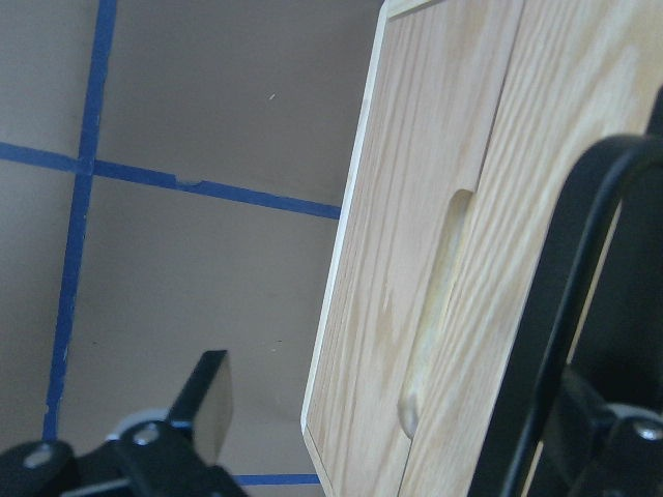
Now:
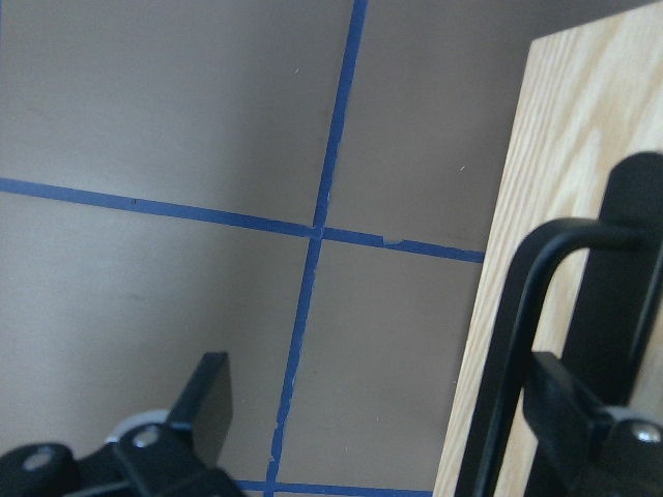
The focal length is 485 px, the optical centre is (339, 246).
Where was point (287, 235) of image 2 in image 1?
[43, 168]
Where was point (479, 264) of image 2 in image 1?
[299, 213]
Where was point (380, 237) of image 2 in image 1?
[172, 176]
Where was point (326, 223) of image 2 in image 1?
[97, 154]
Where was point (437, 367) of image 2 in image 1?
[252, 334]
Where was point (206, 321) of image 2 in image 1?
out of view
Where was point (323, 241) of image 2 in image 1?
[95, 178]
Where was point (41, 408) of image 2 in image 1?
out of view
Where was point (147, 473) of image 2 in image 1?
on the gripper
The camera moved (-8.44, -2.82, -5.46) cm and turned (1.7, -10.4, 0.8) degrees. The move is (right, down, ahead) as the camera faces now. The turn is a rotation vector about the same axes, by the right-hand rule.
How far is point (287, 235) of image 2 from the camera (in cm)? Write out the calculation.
Match in image 1: (43, 168)
Lens distortion: small
Without the rotation = (43, 168) rotated by (-1.7, 10.4, -0.8) degrees = (153, 192)
Parallax in x = 153 - 287 = -134 px
Pixels from centre = 153 - 339 = -186 px
Depth = (focal length * move right - pixels from centre * move ahead) / parallax = (485 * (-8.44) - (-186) * (-5.46)) / (-134) = (-4093.4 - 1015.56) / (-134) = -5108.96 / (-134) = 38.1 cm
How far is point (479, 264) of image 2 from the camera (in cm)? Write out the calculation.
Match in image 1: (299, 213)
Lens distortion: small
Without the rotation = (299, 213) rotated by (-1.7, 10.4, -0.8) degrees = (387, 227)
Parallax in x = 387 - 479 = -92 px
Pixels from centre = 387 - 339 = 48 px
Depth = (focal length * move right - pixels from centre * move ahead) / parallax = (485 * (-8.44) - 48 * (-5.46)) / (-92) = (-4093.4 - (-262.08)) / (-92) = -3831.32 / (-92) = 41.6 cm
